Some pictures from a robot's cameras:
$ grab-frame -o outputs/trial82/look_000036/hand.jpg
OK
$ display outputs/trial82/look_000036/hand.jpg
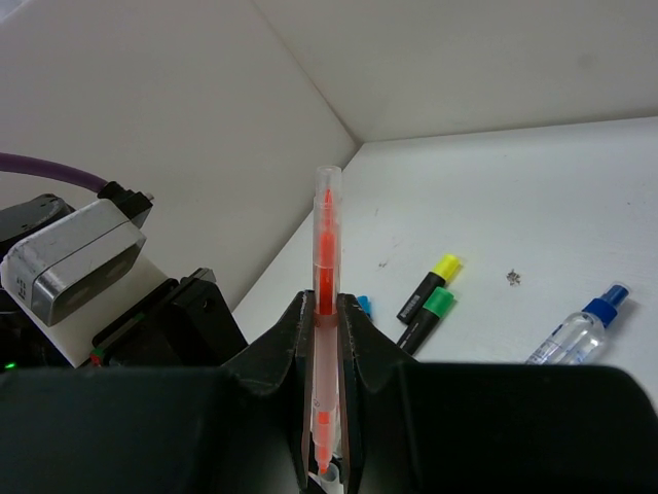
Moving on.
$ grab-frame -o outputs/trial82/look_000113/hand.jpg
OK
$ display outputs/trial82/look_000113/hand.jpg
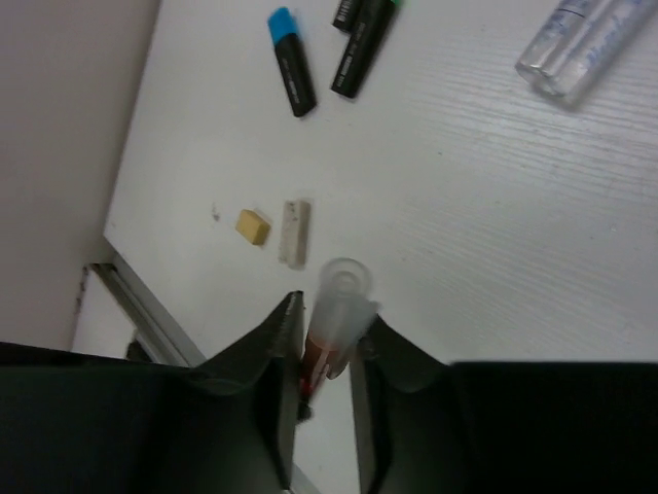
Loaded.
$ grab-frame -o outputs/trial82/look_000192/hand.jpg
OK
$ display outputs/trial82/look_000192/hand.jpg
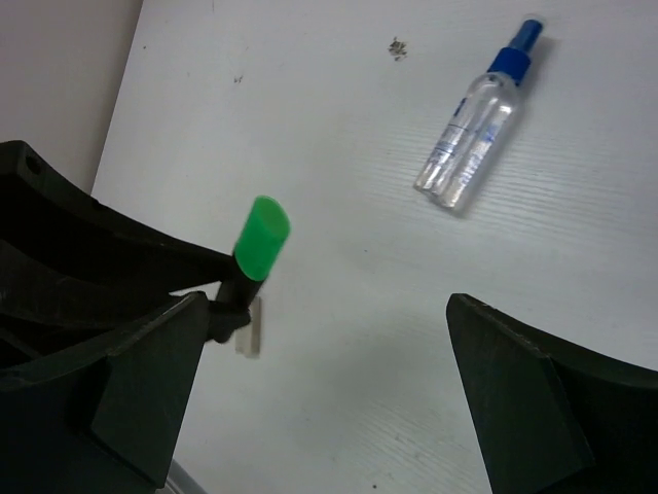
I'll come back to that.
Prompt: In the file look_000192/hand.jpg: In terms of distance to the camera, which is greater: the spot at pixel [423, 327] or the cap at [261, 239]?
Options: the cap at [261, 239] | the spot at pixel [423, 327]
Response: the spot at pixel [423, 327]

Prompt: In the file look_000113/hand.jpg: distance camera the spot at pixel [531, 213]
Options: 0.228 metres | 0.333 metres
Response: 0.228 metres

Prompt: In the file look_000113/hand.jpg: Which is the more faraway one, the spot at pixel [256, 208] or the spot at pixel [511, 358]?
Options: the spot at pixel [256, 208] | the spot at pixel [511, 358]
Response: the spot at pixel [256, 208]

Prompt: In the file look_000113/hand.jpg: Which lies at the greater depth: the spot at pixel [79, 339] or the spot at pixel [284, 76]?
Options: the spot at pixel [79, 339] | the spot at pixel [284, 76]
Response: the spot at pixel [79, 339]

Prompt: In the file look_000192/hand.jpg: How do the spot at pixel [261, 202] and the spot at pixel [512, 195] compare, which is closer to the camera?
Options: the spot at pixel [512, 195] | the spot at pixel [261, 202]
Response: the spot at pixel [261, 202]

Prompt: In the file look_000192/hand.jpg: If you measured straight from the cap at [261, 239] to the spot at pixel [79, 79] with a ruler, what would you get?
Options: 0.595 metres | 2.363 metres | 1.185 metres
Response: 0.595 metres

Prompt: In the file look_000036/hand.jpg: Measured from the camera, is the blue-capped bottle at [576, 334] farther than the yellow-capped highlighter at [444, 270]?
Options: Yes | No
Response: No

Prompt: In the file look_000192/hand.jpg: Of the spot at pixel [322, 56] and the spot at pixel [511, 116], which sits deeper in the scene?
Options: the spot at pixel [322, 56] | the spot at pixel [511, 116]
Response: the spot at pixel [322, 56]

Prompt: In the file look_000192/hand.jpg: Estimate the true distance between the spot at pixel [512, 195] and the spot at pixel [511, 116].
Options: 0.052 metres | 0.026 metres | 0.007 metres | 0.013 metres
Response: 0.052 metres

